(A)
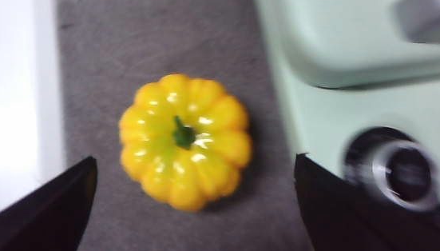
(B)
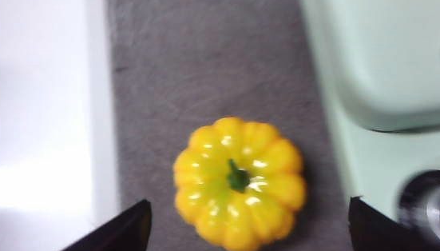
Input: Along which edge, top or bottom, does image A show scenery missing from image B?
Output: bottom
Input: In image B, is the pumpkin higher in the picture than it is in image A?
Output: no
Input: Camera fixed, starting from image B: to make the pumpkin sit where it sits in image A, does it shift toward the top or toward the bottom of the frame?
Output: toward the top
